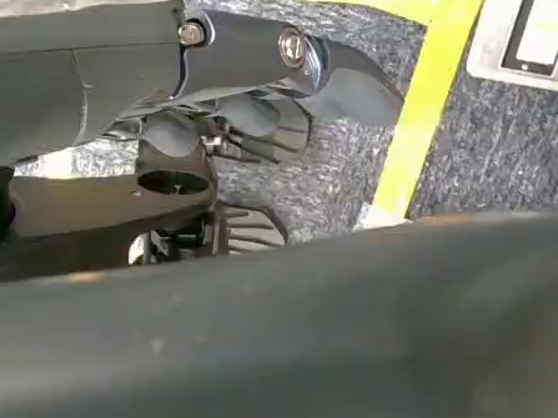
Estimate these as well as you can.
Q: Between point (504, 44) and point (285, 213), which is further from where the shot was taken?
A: point (285, 213)
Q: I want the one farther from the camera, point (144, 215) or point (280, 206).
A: point (280, 206)
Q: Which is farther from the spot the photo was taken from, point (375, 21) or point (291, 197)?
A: point (291, 197)
